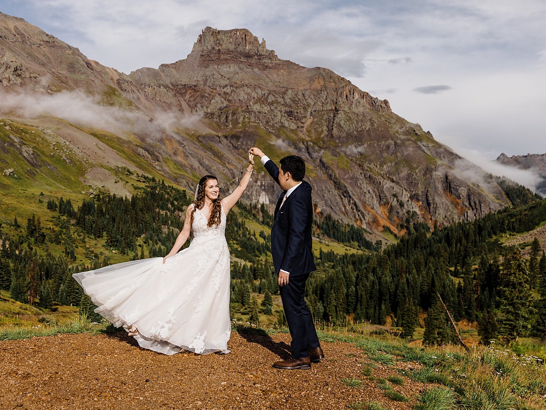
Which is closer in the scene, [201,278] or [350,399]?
[350,399]

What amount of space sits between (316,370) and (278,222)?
3763 mm

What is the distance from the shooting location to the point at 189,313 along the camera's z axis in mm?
10571

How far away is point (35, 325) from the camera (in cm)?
2202

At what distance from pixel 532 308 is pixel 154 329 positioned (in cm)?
6838

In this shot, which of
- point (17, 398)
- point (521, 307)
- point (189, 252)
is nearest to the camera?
point (17, 398)

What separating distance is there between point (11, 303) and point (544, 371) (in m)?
60.1

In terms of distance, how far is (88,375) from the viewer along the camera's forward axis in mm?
8420

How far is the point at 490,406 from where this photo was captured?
7.65 m

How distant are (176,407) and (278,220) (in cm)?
483

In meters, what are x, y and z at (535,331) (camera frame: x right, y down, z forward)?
(41.29, 20.06, 61.43)

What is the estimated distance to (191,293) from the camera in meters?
10.7

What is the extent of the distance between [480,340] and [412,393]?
61.6 meters

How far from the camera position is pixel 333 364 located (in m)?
10.2

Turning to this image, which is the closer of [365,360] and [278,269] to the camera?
[278,269]

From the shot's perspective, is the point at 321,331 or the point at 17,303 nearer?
the point at 321,331

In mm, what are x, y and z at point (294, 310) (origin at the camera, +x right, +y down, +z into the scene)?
(546, 2677, 9685)

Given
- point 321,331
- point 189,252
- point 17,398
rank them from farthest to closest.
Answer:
point 321,331, point 189,252, point 17,398

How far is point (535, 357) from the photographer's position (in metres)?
13.5

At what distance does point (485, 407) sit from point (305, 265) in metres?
4.65

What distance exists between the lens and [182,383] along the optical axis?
26.8ft

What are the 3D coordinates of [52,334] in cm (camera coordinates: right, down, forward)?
(-723, 426, 1223)

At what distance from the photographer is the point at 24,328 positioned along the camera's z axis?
45.1ft
